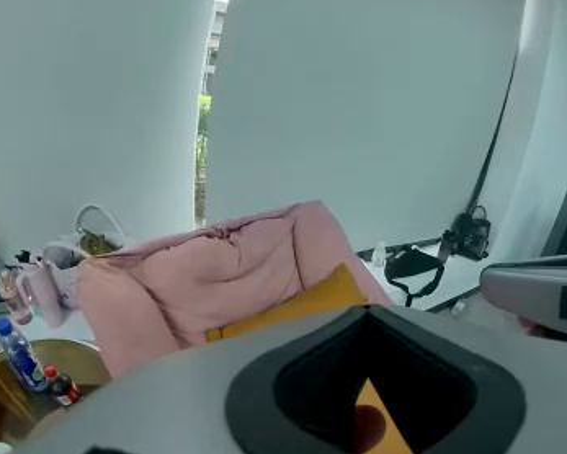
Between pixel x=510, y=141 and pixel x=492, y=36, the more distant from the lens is pixel x=510, y=141.
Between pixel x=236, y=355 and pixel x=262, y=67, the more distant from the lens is pixel x=262, y=67.
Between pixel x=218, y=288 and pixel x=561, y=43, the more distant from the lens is pixel x=561, y=43.
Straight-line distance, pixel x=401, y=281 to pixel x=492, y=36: 1546 millimeters.
